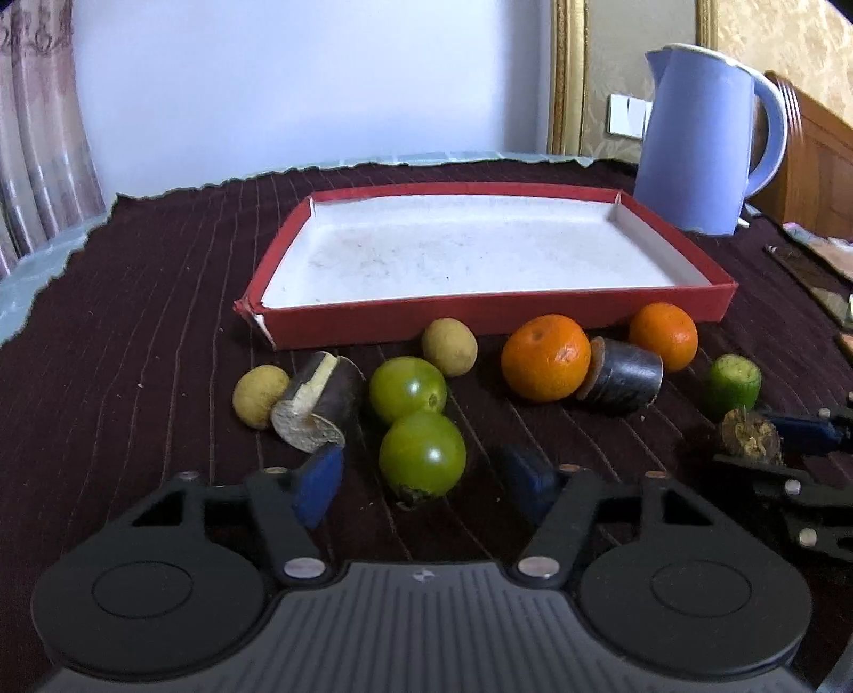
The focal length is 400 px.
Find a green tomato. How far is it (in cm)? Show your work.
Position in the image: (407, 383)
Endpoints: (369, 397), (443, 378)
Span in the image = sqrt((443 - 369)**2 + (397 - 378)**2) = 76 px
Physical span ~ 3.3 cm
Distance = focal length * physical span / span in the image = 400 * 3.3 / 76 = 17.4 cm
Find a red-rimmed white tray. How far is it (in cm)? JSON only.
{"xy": [362, 265], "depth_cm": 29.4}
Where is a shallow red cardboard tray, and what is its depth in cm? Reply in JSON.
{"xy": [490, 314], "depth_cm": 21.0}
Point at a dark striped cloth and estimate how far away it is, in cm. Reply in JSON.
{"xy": [126, 364], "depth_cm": 21.3}
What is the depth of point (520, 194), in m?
0.35
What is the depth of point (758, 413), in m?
0.14
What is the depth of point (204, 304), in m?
0.27
